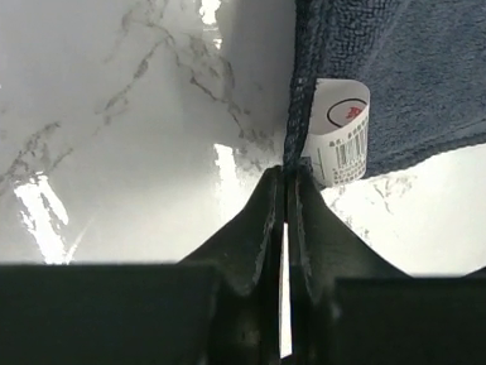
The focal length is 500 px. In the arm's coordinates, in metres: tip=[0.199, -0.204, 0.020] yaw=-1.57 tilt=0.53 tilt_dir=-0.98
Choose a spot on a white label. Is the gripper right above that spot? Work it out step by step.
White label: pixel (336, 148)
Going straight down, the gripper lands at: (268, 153)
Error right in the picture ~ 0.015 m
Error up in the picture ~ 0.009 m
Picture right, in the arm's axes = (cos(yaw), sin(yaw)) = (cos(-1.57), sin(-1.57)) = (0.001, -1.000)
Picture up, in the arm's axes = (-sin(yaw), cos(yaw)) = (1.000, 0.001)
Move = error right * picture right + error up * picture up = 0.015 * (0.001, -1.000) + 0.009 * (1.000, 0.001) = (0.009, -0.015) m
New position = tip + move = (0.199, -0.204) + (0.009, -0.015) = (0.208, -0.219) m
Length of the move = sqrt(0.009**2 + (-0.015)**2) = 0.017 m
Lined up (within 0.02 m)? 0.017 < 0.02, so yes
